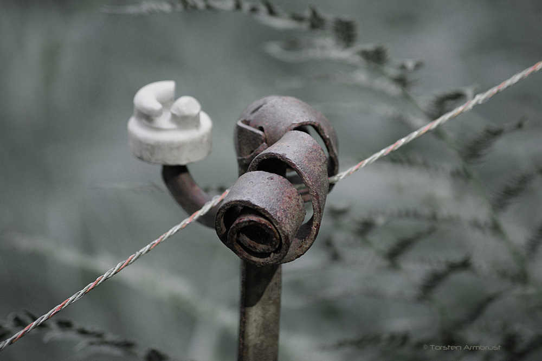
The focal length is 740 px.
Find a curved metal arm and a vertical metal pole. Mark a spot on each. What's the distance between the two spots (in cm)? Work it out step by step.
Curved metal arm: pixel (187, 192), depth: about 32.9 cm
Vertical metal pole: pixel (259, 313), depth: about 31.0 cm
Difference across the image: about 6.0 cm
Depth difference = 32.9 - 31.0 = 1.9 cm
Straight-line distance = sqrt(difference across the image^2 + depth difference^2) = sqrt(6.0^2 + 1.9^2) = 6.3 cm
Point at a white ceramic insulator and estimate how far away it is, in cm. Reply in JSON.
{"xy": [168, 126], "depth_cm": 32.3}
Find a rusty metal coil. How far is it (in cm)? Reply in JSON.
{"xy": [276, 202], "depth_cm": 25.6}
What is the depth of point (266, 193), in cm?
25.7
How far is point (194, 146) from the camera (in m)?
0.33
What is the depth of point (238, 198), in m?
0.25
